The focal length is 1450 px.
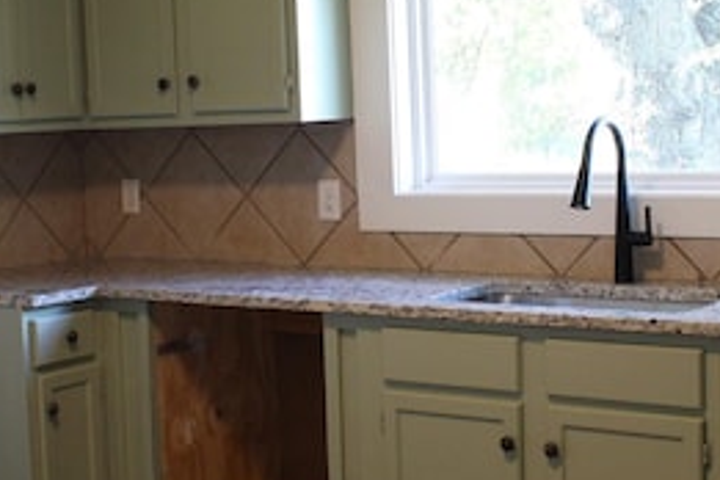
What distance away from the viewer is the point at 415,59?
413 cm

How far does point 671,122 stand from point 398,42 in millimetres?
803

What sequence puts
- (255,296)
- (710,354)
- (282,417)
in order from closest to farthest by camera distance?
(710,354)
(255,296)
(282,417)

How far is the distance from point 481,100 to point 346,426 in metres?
1.06

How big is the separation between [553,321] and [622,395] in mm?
219

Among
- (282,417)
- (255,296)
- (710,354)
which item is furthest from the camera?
(282,417)

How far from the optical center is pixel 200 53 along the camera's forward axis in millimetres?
4110

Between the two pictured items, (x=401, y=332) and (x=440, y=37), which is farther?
(x=440, y=37)

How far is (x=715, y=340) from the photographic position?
10.0 feet

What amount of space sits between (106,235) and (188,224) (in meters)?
0.36

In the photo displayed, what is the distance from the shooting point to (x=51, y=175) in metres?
4.66

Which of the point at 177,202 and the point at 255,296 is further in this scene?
the point at 177,202

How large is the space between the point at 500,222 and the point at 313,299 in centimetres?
63

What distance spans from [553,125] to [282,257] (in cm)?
93

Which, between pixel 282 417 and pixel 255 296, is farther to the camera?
pixel 282 417

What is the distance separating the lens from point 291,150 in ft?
14.2

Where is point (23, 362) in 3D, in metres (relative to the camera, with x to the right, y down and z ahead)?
(-0.89, 0.32, 3.80)

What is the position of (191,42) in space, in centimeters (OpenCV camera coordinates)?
(-48, -57, 412)

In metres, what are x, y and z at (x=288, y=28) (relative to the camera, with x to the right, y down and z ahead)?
(-0.20, -0.58, 3.95)

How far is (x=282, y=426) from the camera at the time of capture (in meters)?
4.43

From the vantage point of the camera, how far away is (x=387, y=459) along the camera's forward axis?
355cm

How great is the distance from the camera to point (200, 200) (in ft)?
14.9

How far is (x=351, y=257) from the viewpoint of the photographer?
422cm
